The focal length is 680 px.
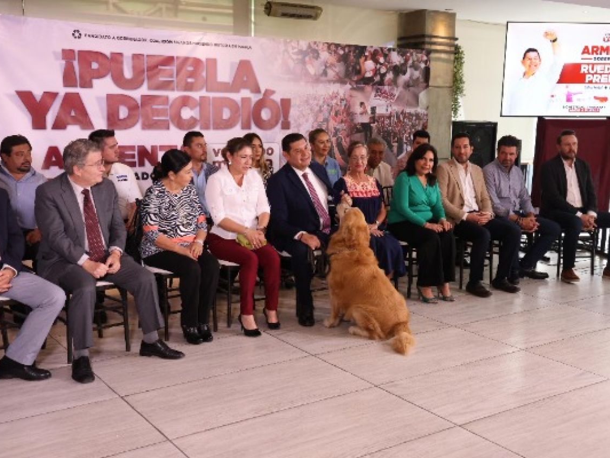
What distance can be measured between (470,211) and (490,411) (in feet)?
9.70

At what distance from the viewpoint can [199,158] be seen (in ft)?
18.4

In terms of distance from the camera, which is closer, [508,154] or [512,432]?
[512,432]

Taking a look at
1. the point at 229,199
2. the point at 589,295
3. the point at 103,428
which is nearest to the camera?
the point at 103,428

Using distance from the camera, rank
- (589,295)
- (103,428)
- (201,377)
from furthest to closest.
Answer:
(589,295)
(201,377)
(103,428)

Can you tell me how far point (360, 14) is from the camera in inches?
337

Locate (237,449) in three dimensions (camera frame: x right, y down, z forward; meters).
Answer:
(-0.30, 0.96, 2.99)

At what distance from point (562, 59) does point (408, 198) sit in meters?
3.01

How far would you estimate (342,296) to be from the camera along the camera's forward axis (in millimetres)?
4630

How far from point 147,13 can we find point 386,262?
12.2ft

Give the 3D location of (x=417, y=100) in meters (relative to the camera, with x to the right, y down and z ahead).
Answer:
(1.26, -1.43, 7.63)

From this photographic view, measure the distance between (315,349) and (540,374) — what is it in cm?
136

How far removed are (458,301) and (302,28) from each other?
4145 mm

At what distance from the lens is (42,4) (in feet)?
21.1

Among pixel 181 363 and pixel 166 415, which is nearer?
pixel 166 415

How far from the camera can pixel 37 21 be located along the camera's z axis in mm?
5323

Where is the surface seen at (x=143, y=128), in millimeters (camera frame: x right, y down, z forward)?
(-1384, -861, 5875)

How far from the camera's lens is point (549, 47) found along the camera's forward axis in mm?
7301

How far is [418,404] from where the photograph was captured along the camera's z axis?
3496mm

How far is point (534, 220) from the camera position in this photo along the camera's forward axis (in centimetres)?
624

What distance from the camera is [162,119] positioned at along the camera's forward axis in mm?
5963

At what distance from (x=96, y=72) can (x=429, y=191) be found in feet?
9.51

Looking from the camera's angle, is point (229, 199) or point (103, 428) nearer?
point (103, 428)
